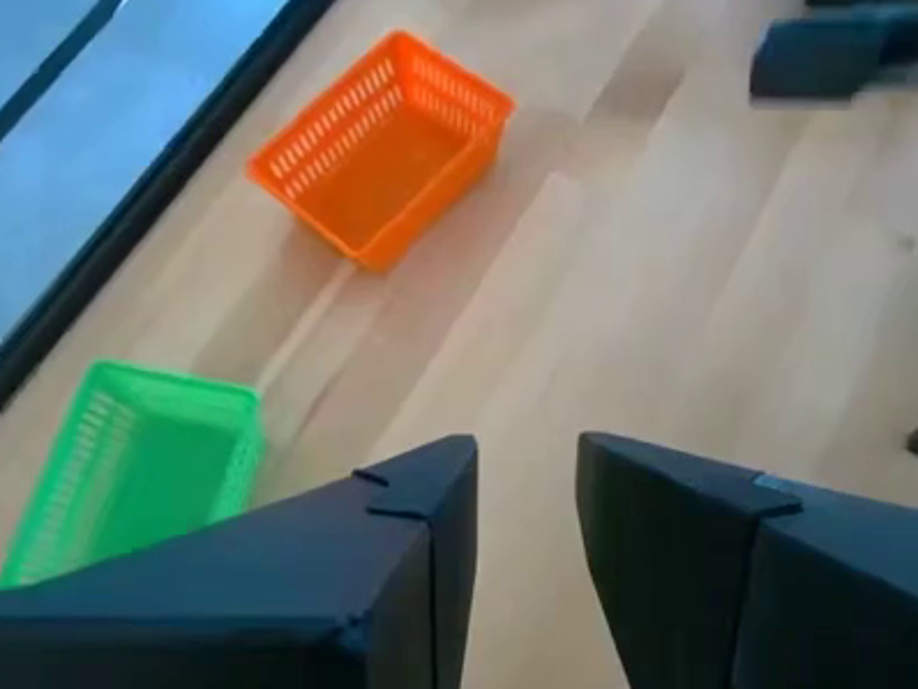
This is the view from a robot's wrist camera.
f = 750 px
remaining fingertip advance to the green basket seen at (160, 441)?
Around 342 millimeters.
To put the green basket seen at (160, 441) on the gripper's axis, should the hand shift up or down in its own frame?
Down.
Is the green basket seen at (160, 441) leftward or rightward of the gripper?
Left.
